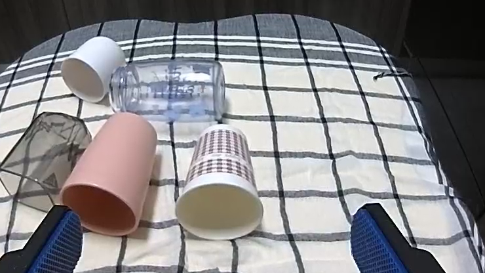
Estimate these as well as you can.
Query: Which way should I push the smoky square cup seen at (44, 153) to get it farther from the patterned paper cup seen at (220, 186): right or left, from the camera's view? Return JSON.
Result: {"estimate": "left"}
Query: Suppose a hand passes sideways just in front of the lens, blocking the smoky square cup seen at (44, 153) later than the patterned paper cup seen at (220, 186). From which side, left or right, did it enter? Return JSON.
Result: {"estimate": "right"}
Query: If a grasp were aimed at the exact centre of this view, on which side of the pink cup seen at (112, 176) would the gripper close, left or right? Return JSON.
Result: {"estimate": "right"}
